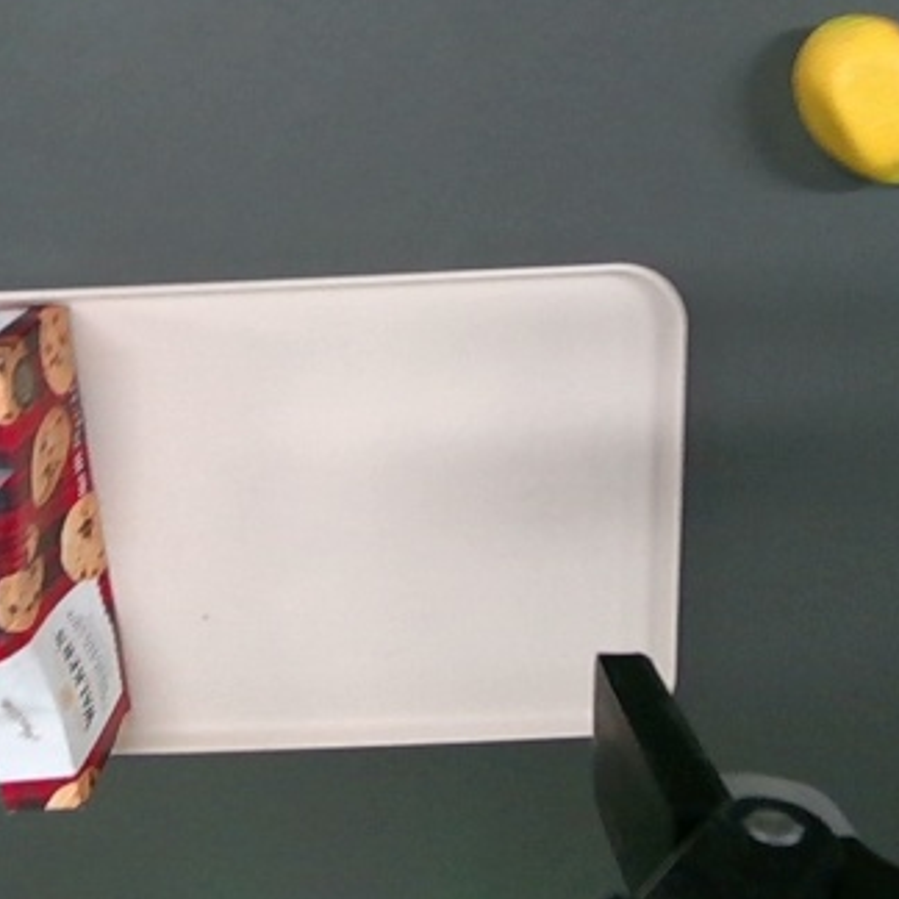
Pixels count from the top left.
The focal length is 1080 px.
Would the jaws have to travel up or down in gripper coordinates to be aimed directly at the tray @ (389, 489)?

down

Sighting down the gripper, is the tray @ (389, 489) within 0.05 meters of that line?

No.

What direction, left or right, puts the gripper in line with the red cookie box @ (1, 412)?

left

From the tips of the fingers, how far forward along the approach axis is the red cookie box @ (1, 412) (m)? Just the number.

0.303

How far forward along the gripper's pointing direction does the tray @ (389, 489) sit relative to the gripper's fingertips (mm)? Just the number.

387

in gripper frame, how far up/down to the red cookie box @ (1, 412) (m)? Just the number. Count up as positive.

-0.039

